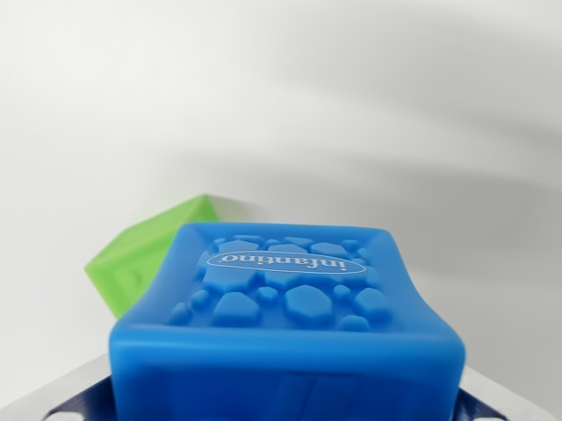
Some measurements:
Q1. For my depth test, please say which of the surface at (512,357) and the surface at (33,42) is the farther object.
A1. The surface at (512,357)

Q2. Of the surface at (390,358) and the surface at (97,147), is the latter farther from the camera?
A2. Yes

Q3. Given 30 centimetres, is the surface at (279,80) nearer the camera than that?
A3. Yes

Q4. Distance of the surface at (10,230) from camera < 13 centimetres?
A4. No

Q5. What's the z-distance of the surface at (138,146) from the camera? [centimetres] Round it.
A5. Approx. 25 centimetres

